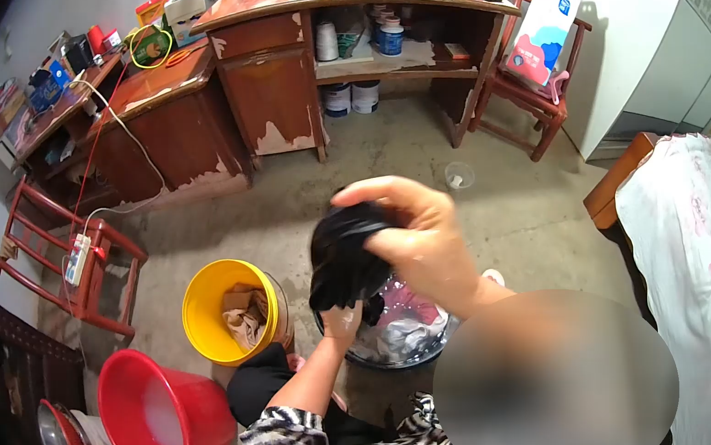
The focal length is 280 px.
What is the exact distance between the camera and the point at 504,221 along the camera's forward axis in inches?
38.38

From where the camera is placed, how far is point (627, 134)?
2.645ft

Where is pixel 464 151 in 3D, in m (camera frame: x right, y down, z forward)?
(0.469, -0.308, 1.134)

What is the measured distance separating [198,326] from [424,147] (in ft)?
3.572

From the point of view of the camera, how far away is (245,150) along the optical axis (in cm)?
98.3

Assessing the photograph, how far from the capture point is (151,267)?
3.190 feet

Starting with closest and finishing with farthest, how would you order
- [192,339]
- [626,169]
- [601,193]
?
[192,339], [626,169], [601,193]

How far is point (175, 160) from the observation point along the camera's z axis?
85.9 cm

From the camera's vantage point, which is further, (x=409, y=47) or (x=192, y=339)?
(x=409, y=47)

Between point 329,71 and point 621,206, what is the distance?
3.933 feet

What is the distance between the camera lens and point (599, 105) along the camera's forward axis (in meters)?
0.872

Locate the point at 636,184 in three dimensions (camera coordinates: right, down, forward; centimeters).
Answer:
(98.6, -13.3, 61.7)

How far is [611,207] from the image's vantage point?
808 millimetres

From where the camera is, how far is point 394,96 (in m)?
1.331

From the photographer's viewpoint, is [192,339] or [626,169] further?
[626,169]

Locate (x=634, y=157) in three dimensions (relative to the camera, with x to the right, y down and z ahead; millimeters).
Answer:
(1004, -238, 627)

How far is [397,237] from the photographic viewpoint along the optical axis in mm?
198

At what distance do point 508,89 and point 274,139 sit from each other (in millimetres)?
945

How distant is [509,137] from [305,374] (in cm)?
130.2

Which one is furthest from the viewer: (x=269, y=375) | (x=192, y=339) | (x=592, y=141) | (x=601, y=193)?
(x=592, y=141)

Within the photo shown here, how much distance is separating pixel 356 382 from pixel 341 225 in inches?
34.93

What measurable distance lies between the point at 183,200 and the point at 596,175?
1991mm

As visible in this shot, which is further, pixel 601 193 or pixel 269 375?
pixel 601 193
